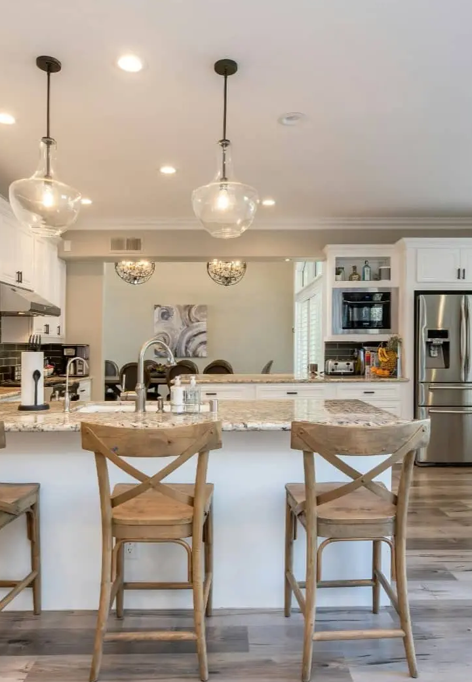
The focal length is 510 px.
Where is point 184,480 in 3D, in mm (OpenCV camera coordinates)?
(-238, 647, 2359)

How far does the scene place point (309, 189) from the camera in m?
4.54

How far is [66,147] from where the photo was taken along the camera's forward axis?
3636mm

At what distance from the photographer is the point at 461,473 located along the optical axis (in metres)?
4.91

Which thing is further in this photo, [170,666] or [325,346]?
[325,346]

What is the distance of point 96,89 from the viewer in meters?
2.79

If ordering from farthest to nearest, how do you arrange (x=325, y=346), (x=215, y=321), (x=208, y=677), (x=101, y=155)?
(x=215, y=321) → (x=325, y=346) → (x=101, y=155) → (x=208, y=677)

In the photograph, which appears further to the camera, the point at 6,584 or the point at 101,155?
the point at 101,155

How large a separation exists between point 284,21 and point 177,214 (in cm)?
329

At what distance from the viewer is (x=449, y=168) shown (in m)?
4.04

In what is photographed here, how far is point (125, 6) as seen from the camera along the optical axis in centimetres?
212

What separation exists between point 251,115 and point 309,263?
204 inches

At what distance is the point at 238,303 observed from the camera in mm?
9697

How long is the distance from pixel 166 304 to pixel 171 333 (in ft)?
1.82

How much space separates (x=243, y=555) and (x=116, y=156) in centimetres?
292

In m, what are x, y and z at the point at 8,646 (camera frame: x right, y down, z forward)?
(-0.91, 1.22, 2.03)

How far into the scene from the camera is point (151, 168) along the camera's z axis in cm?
406

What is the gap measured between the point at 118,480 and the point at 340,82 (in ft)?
7.62

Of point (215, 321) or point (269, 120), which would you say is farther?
point (215, 321)

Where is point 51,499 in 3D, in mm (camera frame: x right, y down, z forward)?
(-841, 724, 2330)

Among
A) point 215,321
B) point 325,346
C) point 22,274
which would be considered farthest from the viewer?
point 215,321

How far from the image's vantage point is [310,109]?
9.89ft

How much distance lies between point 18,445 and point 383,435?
1617 mm
